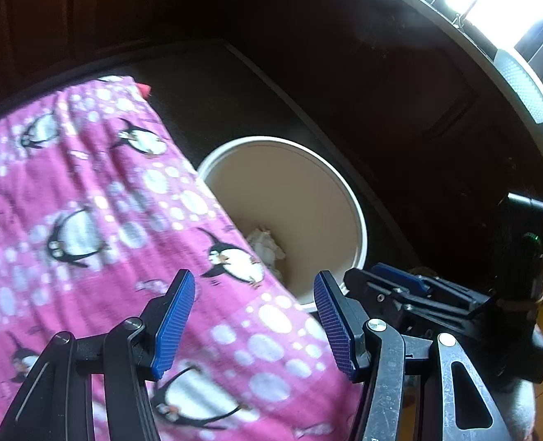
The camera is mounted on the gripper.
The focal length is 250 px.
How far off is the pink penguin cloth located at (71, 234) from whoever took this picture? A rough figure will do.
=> 6 inches
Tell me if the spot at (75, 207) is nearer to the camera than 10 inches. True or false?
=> true
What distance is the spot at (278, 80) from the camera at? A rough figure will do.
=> 45 inches
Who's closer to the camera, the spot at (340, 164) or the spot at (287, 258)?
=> the spot at (287, 258)
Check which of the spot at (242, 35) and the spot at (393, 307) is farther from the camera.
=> the spot at (242, 35)
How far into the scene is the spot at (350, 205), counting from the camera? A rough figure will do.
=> 16 inches
